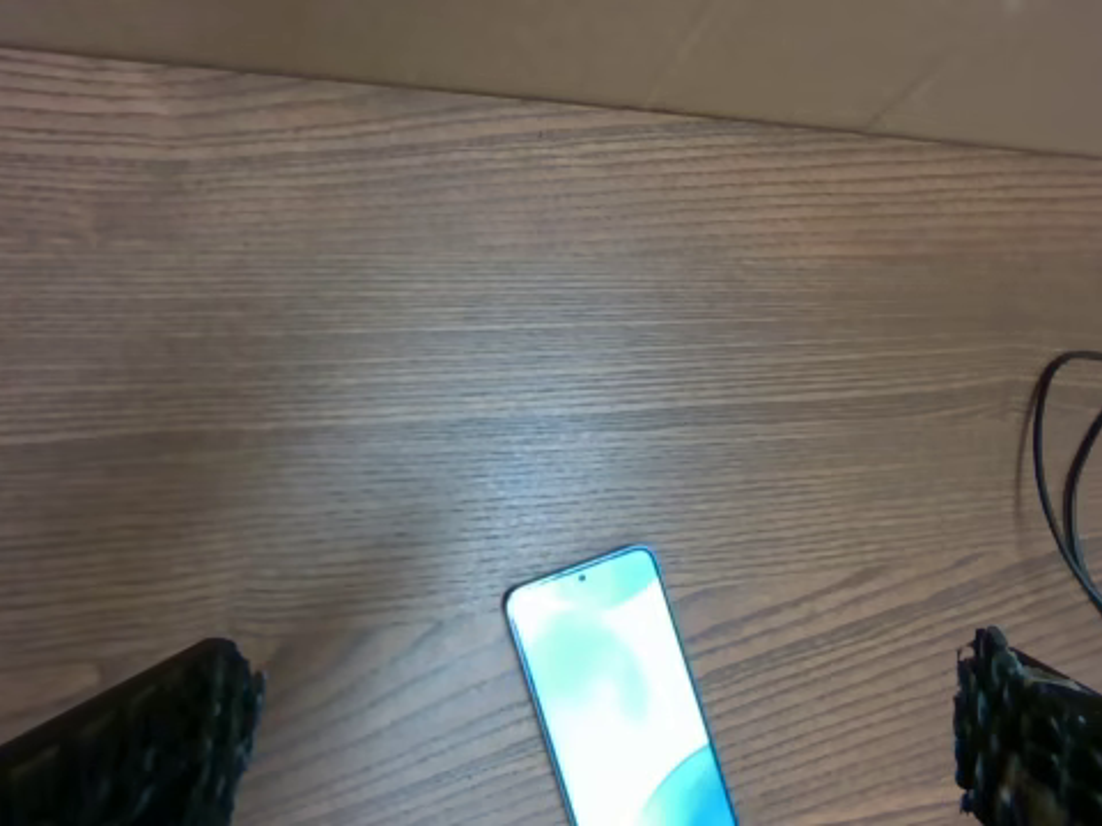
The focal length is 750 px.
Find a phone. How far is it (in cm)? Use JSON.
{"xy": [593, 627], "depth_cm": 34.6}
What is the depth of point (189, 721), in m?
0.081
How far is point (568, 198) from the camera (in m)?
0.383
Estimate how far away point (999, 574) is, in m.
0.439
